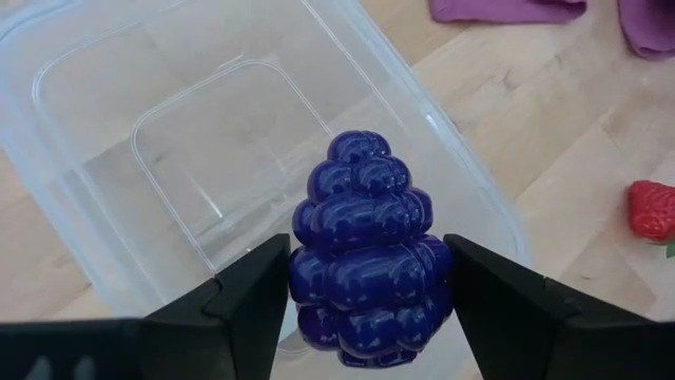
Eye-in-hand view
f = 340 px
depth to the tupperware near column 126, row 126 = 15.6 centimeters
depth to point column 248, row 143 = 16.5 centimeters
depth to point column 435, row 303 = 8.8 centimeters
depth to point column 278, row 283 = 8.6 centimeters
